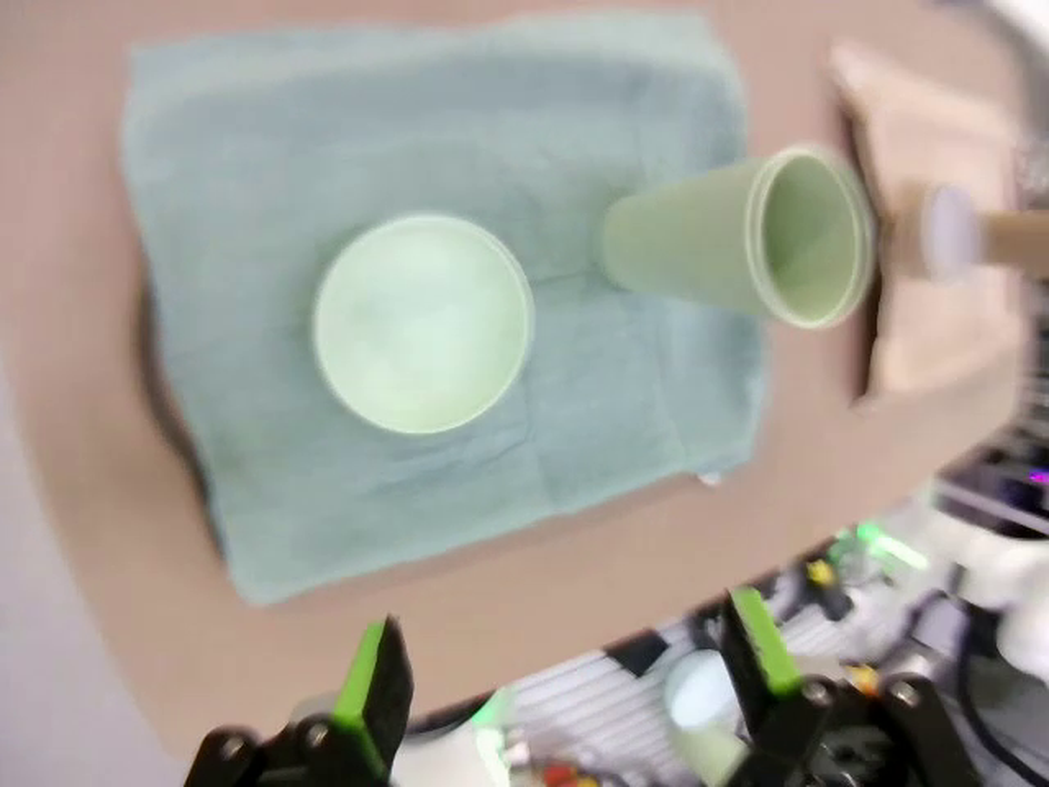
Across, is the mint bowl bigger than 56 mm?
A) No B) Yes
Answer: B
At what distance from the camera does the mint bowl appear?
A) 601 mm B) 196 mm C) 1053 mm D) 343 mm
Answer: D
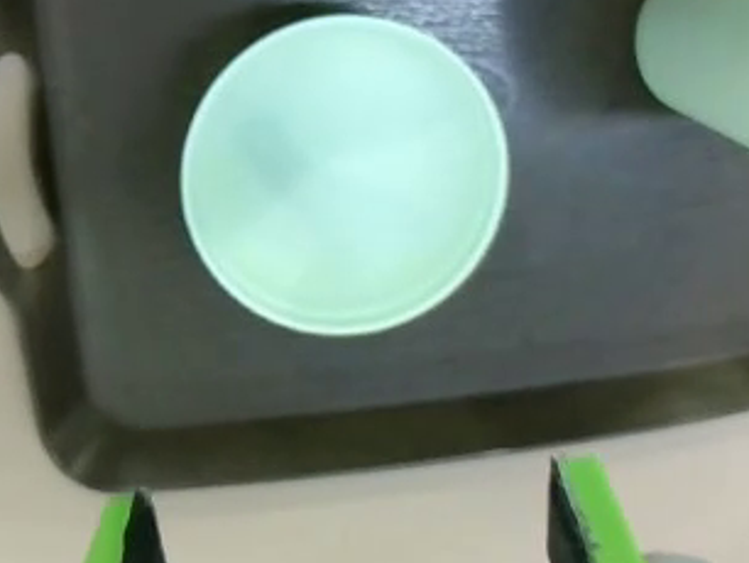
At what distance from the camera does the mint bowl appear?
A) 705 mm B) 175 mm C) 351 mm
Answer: C
